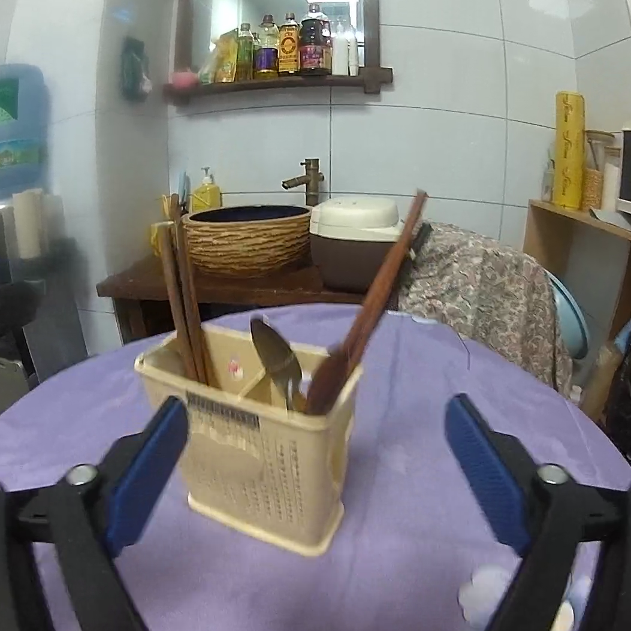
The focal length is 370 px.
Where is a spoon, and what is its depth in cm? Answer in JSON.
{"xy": [274, 350], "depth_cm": 23.5}
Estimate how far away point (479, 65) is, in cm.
95.4
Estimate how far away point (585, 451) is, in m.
0.304
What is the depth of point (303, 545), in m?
0.241
